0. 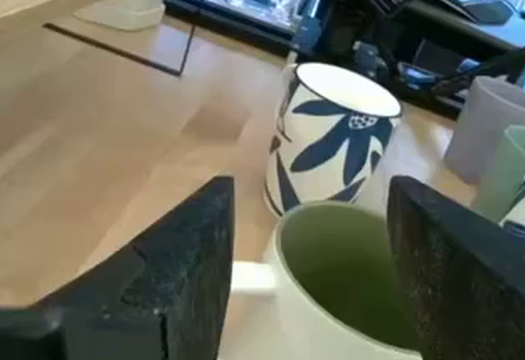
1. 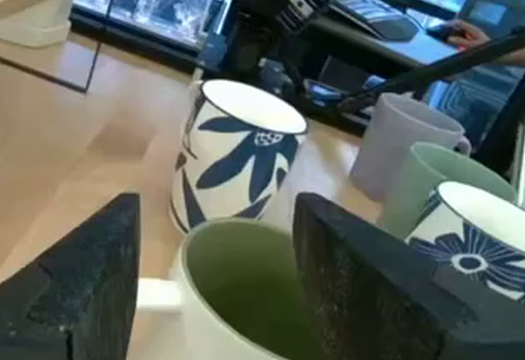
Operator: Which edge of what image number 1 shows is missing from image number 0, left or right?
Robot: right
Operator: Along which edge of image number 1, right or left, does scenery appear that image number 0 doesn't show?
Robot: right
